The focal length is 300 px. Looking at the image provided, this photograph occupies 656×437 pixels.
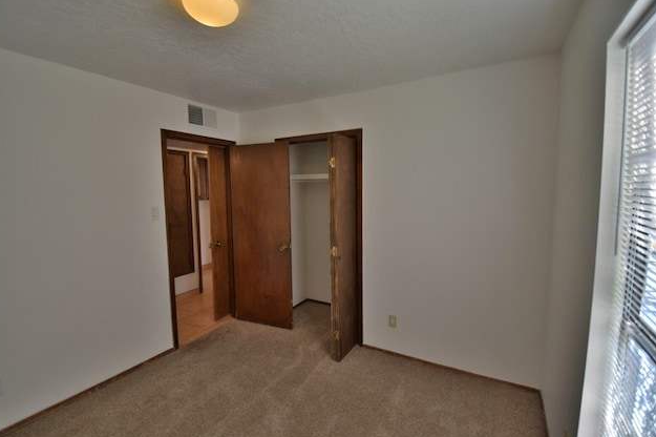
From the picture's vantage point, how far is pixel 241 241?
361cm

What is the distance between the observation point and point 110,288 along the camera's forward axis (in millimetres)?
2524

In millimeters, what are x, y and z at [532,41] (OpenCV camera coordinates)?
(1302, -1124, 1945)

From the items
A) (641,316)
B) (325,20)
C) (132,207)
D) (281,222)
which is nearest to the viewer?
(641,316)

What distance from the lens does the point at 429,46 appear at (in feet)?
6.58

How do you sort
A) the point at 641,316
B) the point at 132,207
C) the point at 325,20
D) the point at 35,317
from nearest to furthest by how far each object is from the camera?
the point at 641,316 < the point at 325,20 < the point at 35,317 < the point at 132,207

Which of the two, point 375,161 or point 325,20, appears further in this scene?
point 375,161

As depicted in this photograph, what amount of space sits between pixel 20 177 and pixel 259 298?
234cm

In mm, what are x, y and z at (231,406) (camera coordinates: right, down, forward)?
(-705, 1369, 2212)

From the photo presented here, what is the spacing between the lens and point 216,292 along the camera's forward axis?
3726 mm

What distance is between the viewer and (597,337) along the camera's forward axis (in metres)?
1.17

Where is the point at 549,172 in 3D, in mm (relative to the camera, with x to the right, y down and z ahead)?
(1576, -324, 2174)

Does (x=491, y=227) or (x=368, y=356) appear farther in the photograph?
(x=368, y=356)

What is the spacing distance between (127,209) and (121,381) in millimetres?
1444

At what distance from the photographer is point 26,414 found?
6.82ft

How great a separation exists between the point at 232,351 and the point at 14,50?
282cm

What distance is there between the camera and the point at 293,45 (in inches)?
76.9

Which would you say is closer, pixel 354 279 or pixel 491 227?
pixel 491 227

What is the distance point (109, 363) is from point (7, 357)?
67 centimetres

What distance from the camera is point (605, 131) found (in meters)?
1.15

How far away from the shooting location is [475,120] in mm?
2394

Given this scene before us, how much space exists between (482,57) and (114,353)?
3.71 meters

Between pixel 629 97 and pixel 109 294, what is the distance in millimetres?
3397
